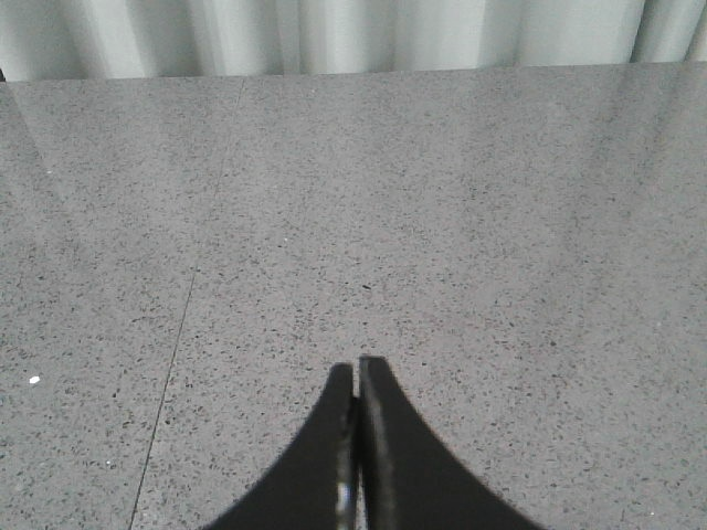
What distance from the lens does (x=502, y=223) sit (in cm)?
43.5

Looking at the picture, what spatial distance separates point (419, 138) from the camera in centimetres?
53.9

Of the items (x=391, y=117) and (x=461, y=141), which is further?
(x=391, y=117)

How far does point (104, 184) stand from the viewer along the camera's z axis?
1.587 feet

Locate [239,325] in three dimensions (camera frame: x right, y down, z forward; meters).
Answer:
(-0.073, 0.048, 0.359)

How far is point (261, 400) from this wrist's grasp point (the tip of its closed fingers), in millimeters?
213

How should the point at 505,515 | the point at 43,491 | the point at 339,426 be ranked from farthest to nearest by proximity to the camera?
the point at 43,491 > the point at 339,426 > the point at 505,515

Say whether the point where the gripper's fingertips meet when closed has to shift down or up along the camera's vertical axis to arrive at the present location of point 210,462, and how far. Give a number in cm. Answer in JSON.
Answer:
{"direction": "down", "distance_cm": 7.9}

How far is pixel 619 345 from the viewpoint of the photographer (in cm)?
34.3

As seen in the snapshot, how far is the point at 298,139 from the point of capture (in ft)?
1.772

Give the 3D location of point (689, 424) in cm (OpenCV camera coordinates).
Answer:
(18.7, 9.5, 30.1)

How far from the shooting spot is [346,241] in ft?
1.383

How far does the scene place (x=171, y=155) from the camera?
0.521 metres

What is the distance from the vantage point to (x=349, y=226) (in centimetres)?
43.5

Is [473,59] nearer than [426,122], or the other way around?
[426,122]

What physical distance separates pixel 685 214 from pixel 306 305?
315 millimetres

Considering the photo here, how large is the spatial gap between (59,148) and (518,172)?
437 mm

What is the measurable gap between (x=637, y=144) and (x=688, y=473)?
34.0cm

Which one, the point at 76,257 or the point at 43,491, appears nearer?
the point at 43,491

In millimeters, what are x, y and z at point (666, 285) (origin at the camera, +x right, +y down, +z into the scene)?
(220, 23, 381)

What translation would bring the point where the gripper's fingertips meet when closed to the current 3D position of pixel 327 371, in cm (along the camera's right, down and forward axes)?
(-1.7, 4.0, 21.4)

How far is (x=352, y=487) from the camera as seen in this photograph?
0.077m

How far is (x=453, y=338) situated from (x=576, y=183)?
0.705ft

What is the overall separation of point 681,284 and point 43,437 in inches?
16.31

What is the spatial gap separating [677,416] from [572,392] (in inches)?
2.18

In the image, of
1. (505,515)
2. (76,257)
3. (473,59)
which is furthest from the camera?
(473,59)

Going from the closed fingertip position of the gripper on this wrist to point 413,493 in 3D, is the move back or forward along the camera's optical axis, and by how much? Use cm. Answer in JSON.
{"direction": "back", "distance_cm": 4.9}
